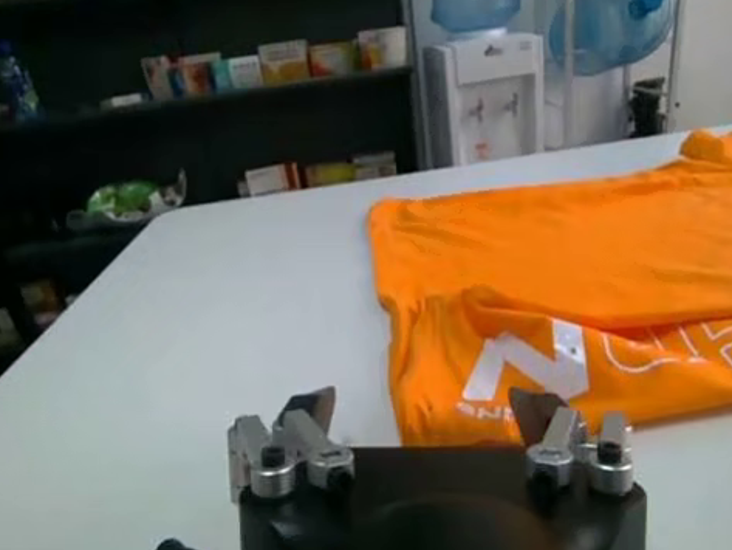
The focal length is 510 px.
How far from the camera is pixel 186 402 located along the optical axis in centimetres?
28.7

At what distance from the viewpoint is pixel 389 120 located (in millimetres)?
1815

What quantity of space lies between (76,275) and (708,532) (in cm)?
222.1

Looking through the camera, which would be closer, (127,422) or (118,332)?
(127,422)

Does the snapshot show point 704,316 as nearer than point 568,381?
No

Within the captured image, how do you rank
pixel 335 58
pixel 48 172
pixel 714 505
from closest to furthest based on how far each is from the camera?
1. pixel 714 505
2. pixel 335 58
3. pixel 48 172

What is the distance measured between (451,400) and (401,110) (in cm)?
168.8

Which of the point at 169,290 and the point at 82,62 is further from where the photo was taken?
the point at 82,62

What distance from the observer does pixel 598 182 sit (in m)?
0.472

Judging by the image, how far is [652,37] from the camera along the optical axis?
138.2cm

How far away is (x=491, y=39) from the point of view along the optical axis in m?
1.421

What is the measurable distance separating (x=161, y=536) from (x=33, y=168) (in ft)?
6.602

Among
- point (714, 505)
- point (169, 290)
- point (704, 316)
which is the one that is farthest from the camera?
point (169, 290)

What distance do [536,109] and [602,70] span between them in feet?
0.927

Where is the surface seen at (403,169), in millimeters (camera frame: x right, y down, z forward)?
(140, -386, 1872)

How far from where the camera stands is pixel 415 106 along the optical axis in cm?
162.4

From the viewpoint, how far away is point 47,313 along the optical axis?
1.976m

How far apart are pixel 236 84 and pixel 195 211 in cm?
120.6

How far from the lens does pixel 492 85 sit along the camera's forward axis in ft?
4.785

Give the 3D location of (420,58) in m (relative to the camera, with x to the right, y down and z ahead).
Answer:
(0.175, -0.691, 1.616)

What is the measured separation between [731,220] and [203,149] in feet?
5.709

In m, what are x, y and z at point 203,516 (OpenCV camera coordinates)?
(-0.067, 0.100, 0.214)

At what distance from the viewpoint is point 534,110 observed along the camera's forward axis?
150.8 cm
